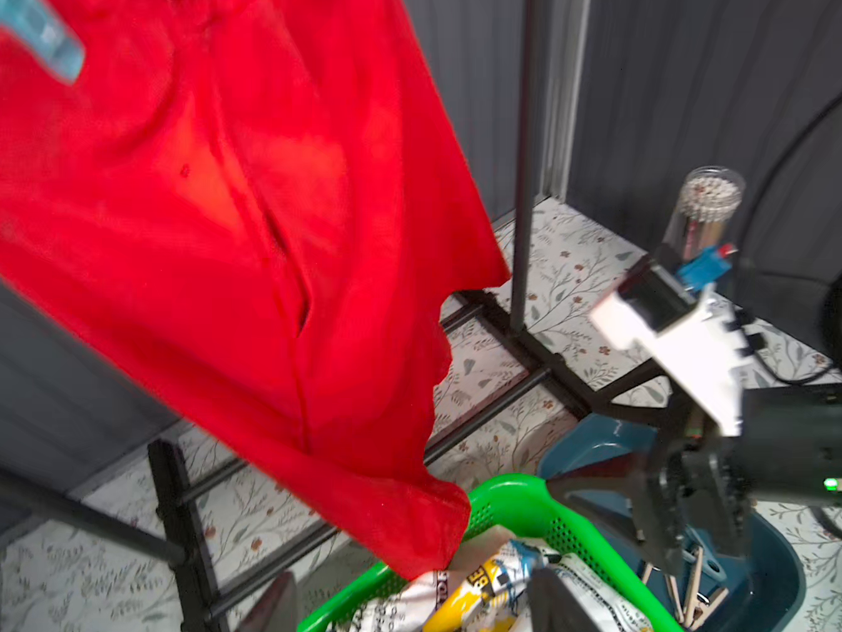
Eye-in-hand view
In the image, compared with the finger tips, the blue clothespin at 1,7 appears higher.
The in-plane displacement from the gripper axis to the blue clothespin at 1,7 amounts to 0.122 m left and 0.117 m up.
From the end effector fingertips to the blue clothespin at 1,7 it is 0.193 m.
